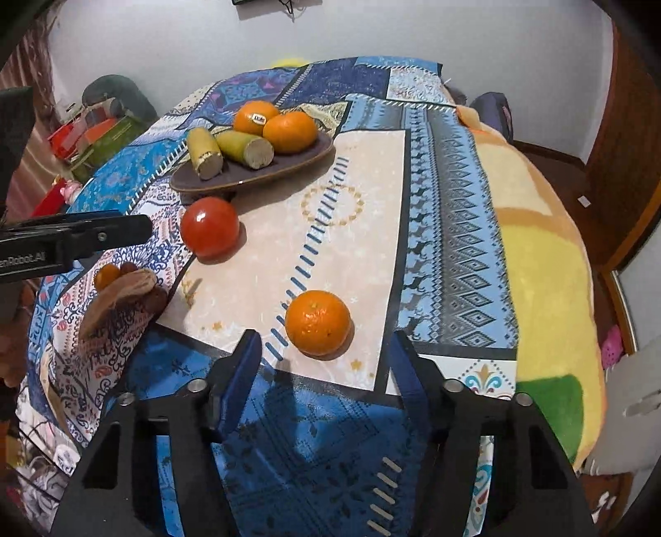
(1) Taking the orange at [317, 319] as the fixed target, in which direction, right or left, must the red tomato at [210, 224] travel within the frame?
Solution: Right
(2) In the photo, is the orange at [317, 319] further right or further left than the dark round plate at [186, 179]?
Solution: Right
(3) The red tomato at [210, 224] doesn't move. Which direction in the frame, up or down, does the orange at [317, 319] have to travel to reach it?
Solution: Up
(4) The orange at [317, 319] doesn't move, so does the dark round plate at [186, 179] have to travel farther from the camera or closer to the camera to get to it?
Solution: Closer
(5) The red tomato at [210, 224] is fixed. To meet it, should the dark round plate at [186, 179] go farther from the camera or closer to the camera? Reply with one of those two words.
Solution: Closer
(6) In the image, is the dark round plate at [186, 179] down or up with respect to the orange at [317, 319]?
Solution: Up
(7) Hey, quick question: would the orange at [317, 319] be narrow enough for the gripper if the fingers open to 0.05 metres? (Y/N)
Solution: Y
